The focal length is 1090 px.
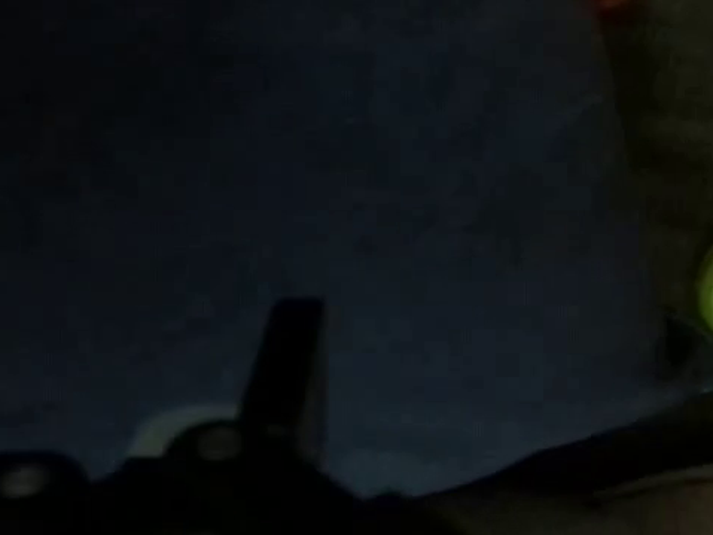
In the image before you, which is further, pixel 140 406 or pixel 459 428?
pixel 459 428

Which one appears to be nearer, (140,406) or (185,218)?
(185,218)

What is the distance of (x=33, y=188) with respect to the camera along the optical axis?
0.29m

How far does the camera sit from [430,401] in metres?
0.37

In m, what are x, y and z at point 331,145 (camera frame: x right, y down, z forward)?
(-0.007, -0.035, 0.310)

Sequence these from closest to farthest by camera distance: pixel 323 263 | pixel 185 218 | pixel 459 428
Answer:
pixel 185 218 < pixel 323 263 < pixel 459 428

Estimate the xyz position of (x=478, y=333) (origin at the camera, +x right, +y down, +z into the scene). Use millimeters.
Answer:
(41, 22, 364)

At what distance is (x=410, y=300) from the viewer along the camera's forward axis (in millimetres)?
346

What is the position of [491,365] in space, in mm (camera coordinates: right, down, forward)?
(47, 34, 373)

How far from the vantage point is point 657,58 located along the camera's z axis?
522 millimetres

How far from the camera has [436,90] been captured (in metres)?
0.32

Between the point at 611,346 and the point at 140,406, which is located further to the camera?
the point at 611,346

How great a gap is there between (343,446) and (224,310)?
76mm

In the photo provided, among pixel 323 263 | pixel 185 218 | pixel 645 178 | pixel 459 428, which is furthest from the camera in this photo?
pixel 645 178

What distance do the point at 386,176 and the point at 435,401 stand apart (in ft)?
0.29

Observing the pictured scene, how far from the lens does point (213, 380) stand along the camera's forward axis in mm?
335

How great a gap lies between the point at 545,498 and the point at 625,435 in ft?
0.20

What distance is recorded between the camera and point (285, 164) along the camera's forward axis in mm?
306

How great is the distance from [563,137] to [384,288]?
0.08m

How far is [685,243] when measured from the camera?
0.56 metres

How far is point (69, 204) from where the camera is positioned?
294 mm

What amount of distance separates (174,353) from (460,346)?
0.10 meters

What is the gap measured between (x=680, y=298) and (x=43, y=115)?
0.38 metres
